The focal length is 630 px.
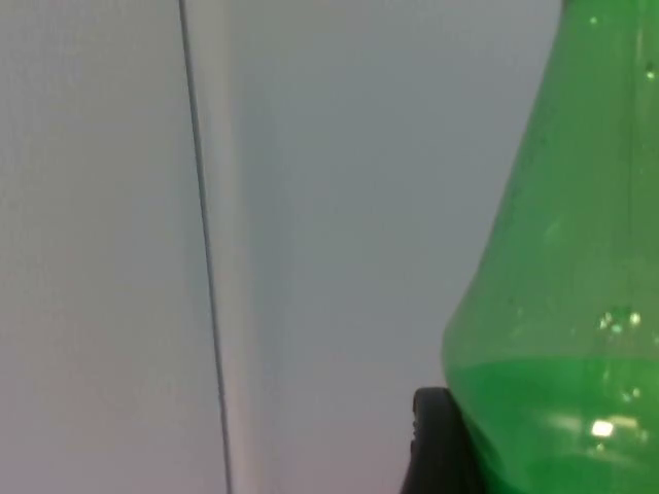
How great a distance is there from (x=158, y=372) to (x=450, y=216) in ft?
0.638

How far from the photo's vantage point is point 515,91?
357 millimetres

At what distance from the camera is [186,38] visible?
0.914ft

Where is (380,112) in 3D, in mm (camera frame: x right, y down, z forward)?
(26, -81, 350)

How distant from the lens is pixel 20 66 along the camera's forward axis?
239 millimetres

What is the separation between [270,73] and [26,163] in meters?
0.119

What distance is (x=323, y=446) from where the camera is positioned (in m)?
0.360

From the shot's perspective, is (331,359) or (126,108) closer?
(126,108)

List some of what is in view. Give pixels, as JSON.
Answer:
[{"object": "green bottle", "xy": [561, 310]}]

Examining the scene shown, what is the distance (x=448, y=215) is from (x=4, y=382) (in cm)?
25.1

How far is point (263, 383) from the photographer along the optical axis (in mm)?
329

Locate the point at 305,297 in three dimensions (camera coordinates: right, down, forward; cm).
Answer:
(-1.5, 2.1, 33.8)

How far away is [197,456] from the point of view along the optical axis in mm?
310

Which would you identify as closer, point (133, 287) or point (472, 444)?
point (472, 444)

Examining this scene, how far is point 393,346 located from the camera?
0.383 m

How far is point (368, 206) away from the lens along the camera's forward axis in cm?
35.6

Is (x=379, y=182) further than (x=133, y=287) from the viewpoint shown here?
Yes

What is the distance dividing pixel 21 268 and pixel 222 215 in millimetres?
90
